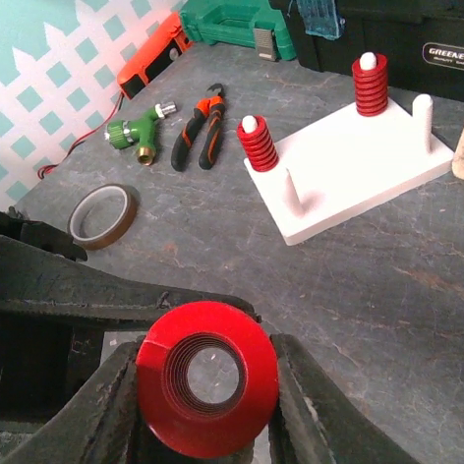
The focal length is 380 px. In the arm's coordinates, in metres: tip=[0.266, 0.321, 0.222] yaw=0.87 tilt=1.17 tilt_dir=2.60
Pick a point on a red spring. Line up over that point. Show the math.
Red spring: at (371, 83)
Spot straight below the gripper: (198, 358)
Offset right in the picture ≈ 0.109 m
Offset up in the picture ≈ 0.283 m
Picture right, in the arm's axes = (cos(yaw), sin(yaw)) = (cos(0.87), sin(0.87)) = (0.645, 0.764)
Picture up, in the arm's axes = (-sin(yaw), cos(yaw)) = (-0.764, 0.645)
Move = offset right × picture right + offset up × picture up = 0.109 × (0.645, 0.764) + 0.283 × (-0.764, 0.645) = (-0.146, 0.266) m
Target = tip + move = (0.266, 0.321) + (-0.146, 0.266) = (0.120, 0.587) m
Distance to move = √((-0.146)² + 0.266²) = 0.303 m
Lined up before the move (within 0.02 m)? 0.303 ≥ 0.02, so no
